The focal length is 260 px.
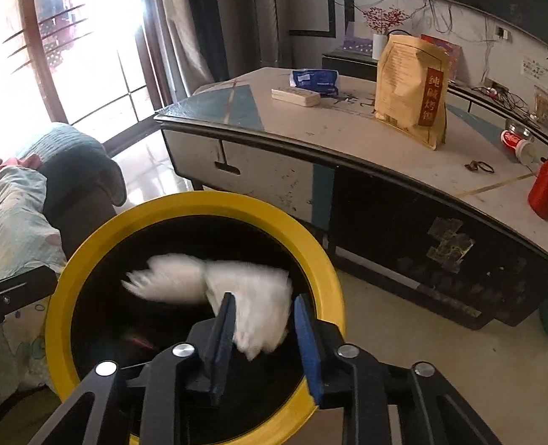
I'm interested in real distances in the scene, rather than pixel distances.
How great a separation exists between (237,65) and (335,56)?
2.794ft

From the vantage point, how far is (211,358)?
74 mm

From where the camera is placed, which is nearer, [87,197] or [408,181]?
[408,181]

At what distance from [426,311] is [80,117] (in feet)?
7.438

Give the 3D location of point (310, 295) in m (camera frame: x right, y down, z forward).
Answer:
(0.033, 0.064, 0.220)

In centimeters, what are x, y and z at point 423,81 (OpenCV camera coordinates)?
(32.3, -31.0, 42.9)

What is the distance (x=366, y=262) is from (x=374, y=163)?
35.2 cm

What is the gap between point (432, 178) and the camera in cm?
43.8

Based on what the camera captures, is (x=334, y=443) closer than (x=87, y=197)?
Yes

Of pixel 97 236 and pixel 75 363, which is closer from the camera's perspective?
pixel 75 363

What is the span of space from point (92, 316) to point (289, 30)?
7.908ft

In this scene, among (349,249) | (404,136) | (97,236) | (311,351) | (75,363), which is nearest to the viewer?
(311,351)

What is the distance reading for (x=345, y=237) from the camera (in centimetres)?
65.9

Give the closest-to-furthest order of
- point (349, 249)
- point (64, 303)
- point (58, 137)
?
point (64, 303)
point (349, 249)
point (58, 137)

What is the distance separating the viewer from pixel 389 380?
0.213 ft

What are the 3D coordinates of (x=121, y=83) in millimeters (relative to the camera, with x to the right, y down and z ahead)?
(-1148, -1091, 1508)

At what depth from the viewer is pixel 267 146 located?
613 mm

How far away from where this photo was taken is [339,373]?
0.071 meters

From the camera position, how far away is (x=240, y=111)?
712 millimetres

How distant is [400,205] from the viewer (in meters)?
0.489

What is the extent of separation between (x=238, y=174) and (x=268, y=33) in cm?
168.8

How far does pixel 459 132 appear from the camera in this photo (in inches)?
23.77

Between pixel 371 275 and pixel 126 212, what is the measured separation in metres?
0.697
